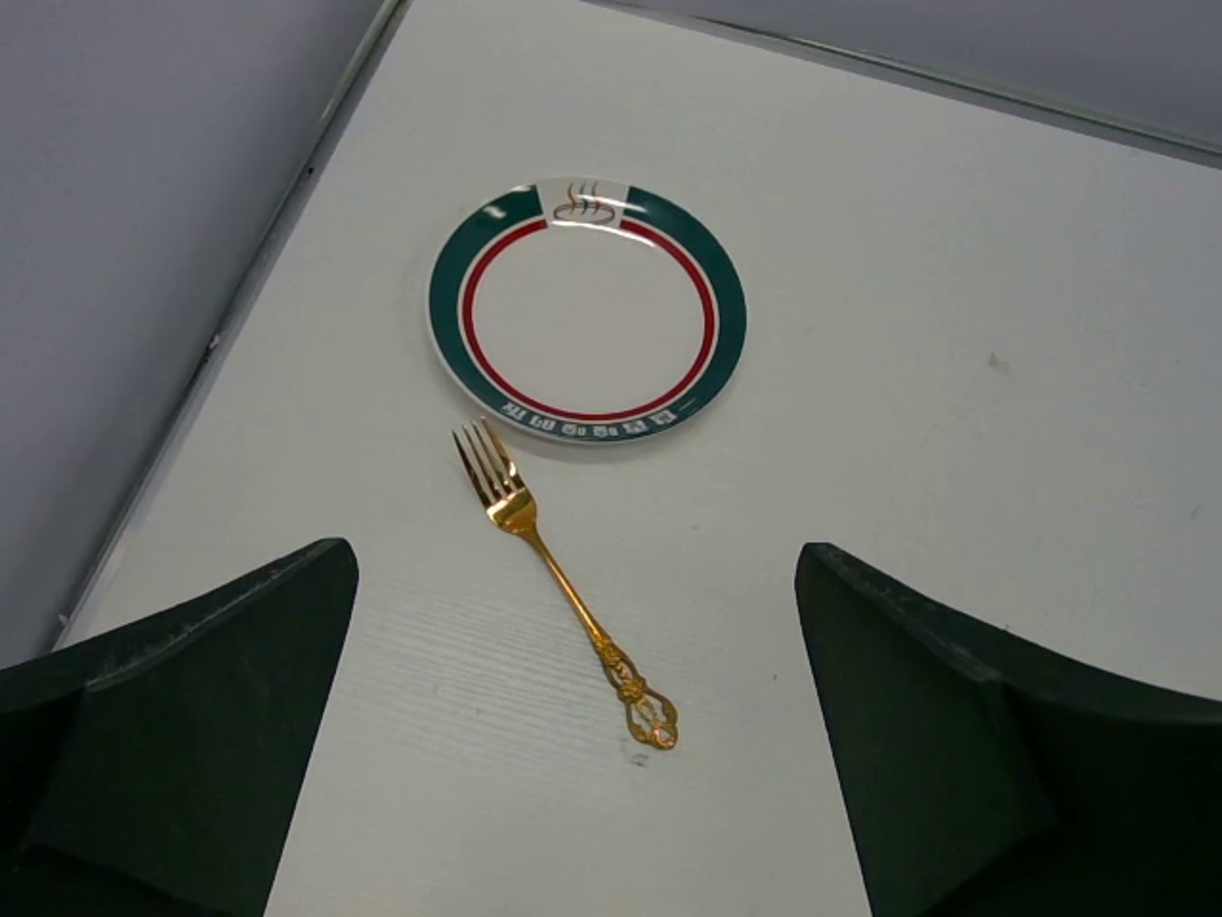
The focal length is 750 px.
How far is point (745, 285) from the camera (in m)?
0.500
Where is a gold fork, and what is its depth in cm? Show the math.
Location: (506, 497)
Edges: (462, 429), (670, 747)
Apparent size = √((670 - 462)² + (747 - 429)²) = 380 px
Physical size ≈ 20.8 cm
Depth = focal length · physical size / apparent size = 750 · 20.8 / 380 = 41.1 cm
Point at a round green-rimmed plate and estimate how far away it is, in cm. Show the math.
Location: (587, 306)
Edges: (433, 280), (743, 342)
Apparent size = √((743 - 433)² + (342 - 280)²) = 316 px
Physical size ≈ 19.8 cm
Depth = focal length · physical size / apparent size = 750 · 19.8 / 316 = 47.0 cm
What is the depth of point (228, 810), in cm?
9.9
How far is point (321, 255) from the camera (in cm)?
48.0
